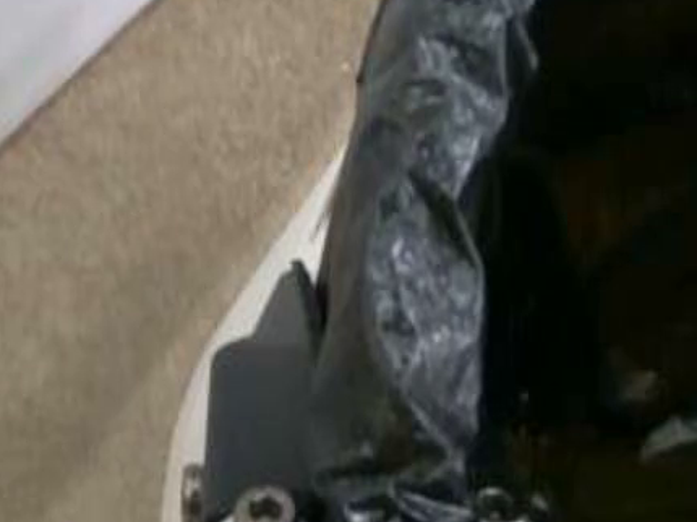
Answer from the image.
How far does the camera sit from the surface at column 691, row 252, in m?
About 0.230 m.
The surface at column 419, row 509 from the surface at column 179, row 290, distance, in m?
About 0.400 m.
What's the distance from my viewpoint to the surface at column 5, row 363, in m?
About 0.412 m.
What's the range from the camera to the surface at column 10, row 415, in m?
About 0.402 m.
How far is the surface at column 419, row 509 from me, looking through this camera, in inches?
About 3.3 in.
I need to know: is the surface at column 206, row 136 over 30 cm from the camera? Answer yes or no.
Yes.
